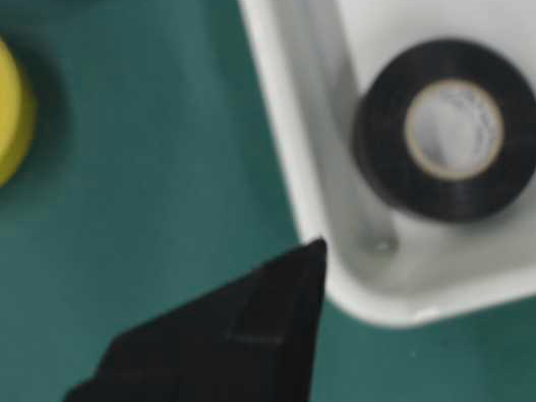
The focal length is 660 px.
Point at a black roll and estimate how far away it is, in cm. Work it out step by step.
Location: (448, 129)
Opposite edges: (424, 215), (475, 44)
Span in pixels = √((475 - 424)² + (215 - 44)²) = 178 px
Actual span ≈ 6.8 cm
Distance from the camera = focal length · actual span / span in pixels = 660 · 6.8 / 178 = 25.2 cm
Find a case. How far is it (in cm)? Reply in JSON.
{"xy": [296, 129], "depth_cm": 21.9}
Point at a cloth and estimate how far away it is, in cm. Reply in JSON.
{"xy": [154, 180], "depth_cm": 25.6}
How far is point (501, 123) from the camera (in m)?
0.25
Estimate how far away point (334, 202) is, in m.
0.24
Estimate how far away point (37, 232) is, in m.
0.25
